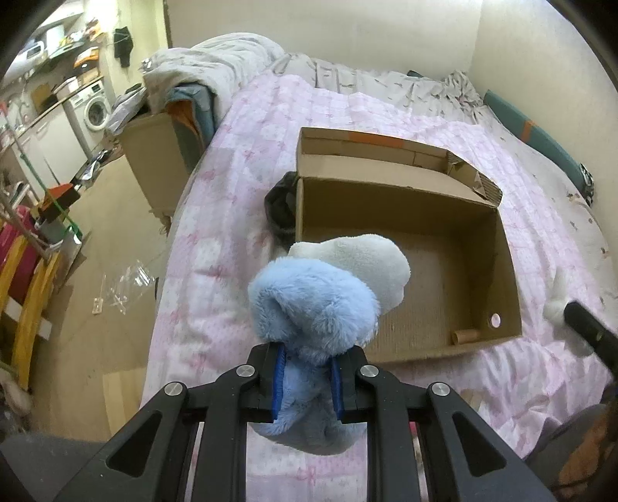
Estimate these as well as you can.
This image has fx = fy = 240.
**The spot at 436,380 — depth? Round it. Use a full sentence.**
Relative to the camera, the spot at 436,380 sits at a depth of 24cm.

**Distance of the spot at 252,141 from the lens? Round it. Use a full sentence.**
Measured from the camera, the spot at 252,141 is 45cm away.

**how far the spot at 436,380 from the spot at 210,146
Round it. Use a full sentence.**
A straight line from the spot at 436,380 to the spot at 210,146 would be 55cm long.

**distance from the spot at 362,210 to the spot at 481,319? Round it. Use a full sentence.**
In the real scene, the spot at 362,210 and the spot at 481,319 are separated by 25cm, point to point.

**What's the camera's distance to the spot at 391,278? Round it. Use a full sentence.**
The spot at 391,278 is at a depth of 10cm.

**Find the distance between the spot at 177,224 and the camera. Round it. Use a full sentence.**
The depth of the spot at 177,224 is 38cm.

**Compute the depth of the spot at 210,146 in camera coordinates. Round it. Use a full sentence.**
From the lens, the spot at 210,146 is about 41cm away.

